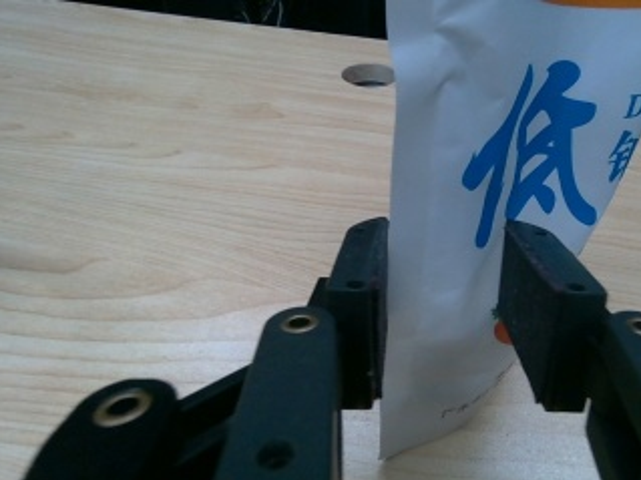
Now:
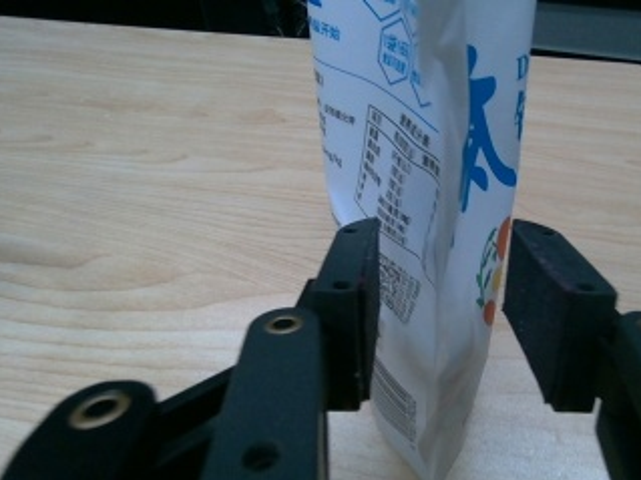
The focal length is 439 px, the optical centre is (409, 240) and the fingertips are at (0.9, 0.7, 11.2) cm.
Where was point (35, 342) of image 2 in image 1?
[34, 356]
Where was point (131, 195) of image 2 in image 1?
[124, 193]
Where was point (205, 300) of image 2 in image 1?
[221, 308]
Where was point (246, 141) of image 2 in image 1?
[243, 136]
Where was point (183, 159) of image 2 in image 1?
[177, 154]
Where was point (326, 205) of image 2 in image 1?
[337, 207]
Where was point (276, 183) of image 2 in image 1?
[281, 183]
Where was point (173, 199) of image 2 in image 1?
[172, 198]
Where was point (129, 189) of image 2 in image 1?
[120, 186]
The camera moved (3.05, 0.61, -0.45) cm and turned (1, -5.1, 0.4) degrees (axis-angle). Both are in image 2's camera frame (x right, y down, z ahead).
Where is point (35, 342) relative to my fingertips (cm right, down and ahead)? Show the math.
Match in image 1: (34, 356)
Lens distortion: small
With the camera's turn undone = (34, 356) rotated by (-1, 5.1, -0.4) degrees = (96, 358)
Shift in x = 96 - 35 = 61 px
Pixels from centre = 96 - 409 = -313 px
Depth = (focal length * move right - pixels from centre * move ahead) / shift = (439 * 3.05 - (-313) * (-0.45)) / 61 = (1338.95 - 140.85) / 61 = 1198.1 / 61 = 19.6 cm
Right of the camera ~ -16.9 cm
Down from the camera ~ 4.6 cm
From the fingertips = (right, down, depth) - fingertips = (-16.9, 4.6, 19.6) - (0.9, 0.7, 11.2) = (-17.8, 3.9, 8.4) cm
If I closed now, would that point be between the fingertips? no
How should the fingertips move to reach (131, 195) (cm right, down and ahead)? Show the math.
Match in image 1: (124, 193)
Lens distortion: small
With the camera's turn undone = (124, 193) rotated by (-1, 5.1, -0.4) degrees = (177, 205)
Shift in x = 177 - 131 = 46 px
Pixels from centre = 177 - 409 = -232 px
Depth = (focal length * move right - pixels from centre * move ahead) / shift = (439 * 3.05 - (-232) * (-0.45)) / 46 = (1338.95 - 104.4) / 46 = 1234.55 / 46 = 26.8 cm
Right of the camera ~ -17.2 cm
Down from the camera ~ -2.8 cm
From the fingertips = (right, down, depth) - fingertips = (-17.2, -2.8, 26.8) - (0.9, 0.7, 11.2) = (-18.1, -3.5, 15.6) cm
If I closed now, would that point be between the fingertips? no
